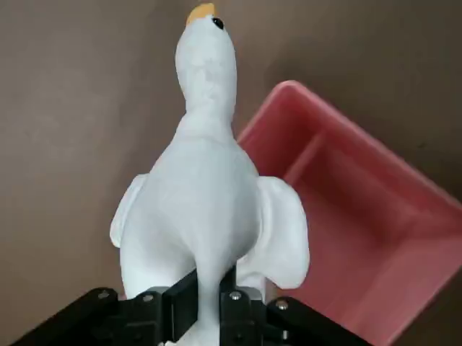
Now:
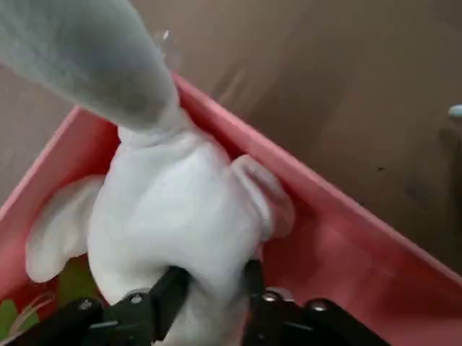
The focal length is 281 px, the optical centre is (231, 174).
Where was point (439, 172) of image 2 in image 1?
out of view
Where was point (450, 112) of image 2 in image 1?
out of view
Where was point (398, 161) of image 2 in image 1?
[435, 139]
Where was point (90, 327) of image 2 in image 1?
on the gripper
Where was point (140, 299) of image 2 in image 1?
on the gripper
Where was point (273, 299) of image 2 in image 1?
on the gripper
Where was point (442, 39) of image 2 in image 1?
out of view
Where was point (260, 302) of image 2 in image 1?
on the gripper
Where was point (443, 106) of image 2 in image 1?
out of view
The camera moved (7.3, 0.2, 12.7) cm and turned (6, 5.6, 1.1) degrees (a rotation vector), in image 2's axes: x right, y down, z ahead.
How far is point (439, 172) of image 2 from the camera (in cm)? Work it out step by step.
Match in image 1: out of view, so can't triangulate
Estimated depth ≈ 24.7 cm
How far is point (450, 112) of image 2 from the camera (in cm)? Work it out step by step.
Match in image 1: out of view, so can't triangulate
Estimated depth ≈ 23.7 cm
